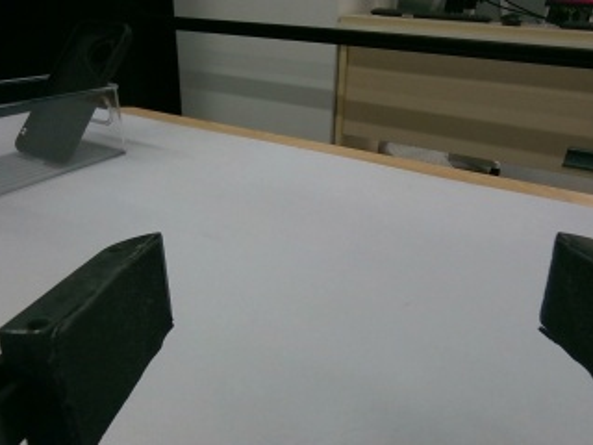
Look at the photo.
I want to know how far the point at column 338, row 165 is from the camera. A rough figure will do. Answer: 0.44 meters.
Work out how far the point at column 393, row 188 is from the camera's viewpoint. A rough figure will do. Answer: 0.39 meters.
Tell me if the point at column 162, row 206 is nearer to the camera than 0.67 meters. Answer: Yes.
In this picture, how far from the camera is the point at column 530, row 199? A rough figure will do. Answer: 0.38 meters.
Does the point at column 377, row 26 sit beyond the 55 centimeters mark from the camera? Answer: Yes.
